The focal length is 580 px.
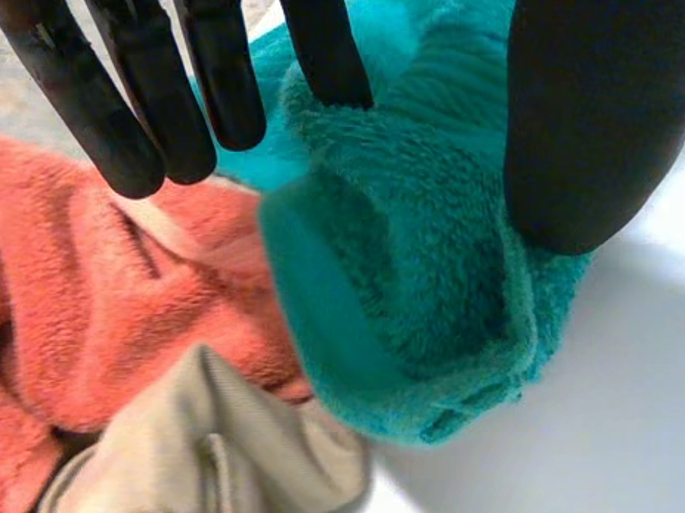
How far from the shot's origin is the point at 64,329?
0.19 meters

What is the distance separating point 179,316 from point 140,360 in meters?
0.02

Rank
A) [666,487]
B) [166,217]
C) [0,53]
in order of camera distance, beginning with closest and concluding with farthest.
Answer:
[666,487] < [166,217] < [0,53]

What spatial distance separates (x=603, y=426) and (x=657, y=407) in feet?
0.04

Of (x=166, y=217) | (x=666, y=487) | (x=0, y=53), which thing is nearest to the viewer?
(x=666, y=487)

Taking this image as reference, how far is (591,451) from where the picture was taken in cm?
15.2

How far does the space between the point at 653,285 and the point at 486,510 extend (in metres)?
0.07

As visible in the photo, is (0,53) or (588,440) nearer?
(588,440)

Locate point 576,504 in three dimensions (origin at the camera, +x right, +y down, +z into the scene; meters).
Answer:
(0.056, 0.060, 0.148)

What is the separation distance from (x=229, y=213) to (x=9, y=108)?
435 millimetres

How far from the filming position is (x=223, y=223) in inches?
6.76

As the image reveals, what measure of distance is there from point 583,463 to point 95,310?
14.9 cm

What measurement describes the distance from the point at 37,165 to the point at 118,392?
0.09 m

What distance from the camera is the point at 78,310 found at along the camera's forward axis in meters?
0.19

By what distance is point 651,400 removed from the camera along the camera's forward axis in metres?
0.15

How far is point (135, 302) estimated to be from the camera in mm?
176

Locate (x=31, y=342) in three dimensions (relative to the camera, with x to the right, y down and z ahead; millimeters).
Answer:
(-107, 30, 192)

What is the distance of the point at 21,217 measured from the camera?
190 millimetres

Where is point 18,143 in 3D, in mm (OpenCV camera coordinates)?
(-120, -42, 202)

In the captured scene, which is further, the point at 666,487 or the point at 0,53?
the point at 0,53

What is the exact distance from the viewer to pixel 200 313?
0.18 meters

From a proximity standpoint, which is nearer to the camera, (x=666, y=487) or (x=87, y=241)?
(x=666, y=487)

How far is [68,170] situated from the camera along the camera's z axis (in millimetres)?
210
